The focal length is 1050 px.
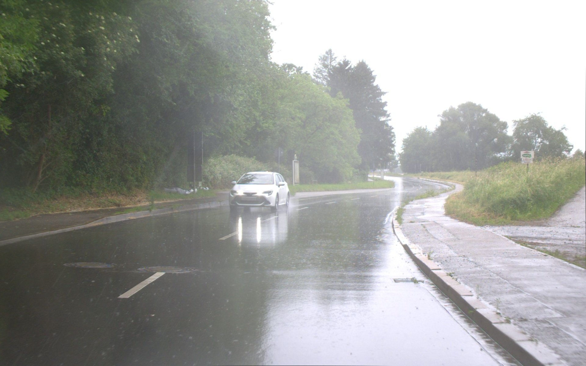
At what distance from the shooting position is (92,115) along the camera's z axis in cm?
3134

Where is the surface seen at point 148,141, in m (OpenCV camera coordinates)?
(-5.38, -1.41, 39.49)

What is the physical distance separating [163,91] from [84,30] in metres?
12.2

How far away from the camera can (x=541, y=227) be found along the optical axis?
24409 mm

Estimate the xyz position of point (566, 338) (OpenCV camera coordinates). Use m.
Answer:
(2.32, 1.33, 8.81)

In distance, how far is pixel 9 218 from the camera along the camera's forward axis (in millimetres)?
26145

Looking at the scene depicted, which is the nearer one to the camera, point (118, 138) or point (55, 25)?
point (55, 25)

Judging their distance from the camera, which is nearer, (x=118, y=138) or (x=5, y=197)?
(x=5, y=197)

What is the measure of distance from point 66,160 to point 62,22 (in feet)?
17.6

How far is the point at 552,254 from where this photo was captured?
1664 cm

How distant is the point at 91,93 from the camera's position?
2863cm

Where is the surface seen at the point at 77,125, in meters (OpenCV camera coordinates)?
(-6.39, -1.59, 31.38)

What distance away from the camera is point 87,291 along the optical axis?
107 ft

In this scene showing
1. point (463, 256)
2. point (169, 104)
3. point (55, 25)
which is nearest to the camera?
point (463, 256)

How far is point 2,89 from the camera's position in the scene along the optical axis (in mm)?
22327

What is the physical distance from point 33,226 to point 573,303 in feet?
52.9

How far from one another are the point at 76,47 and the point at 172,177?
18580mm

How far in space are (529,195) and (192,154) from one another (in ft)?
77.0

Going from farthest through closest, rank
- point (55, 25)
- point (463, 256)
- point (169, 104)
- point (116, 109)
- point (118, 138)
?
point (169, 104)
point (118, 138)
point (116, 109)
point (55, 25)
point (463, 256)

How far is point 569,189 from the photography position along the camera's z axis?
3072cm

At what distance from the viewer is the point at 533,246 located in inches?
727

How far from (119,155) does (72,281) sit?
663 centimetres

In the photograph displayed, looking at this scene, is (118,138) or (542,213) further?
(118,138)
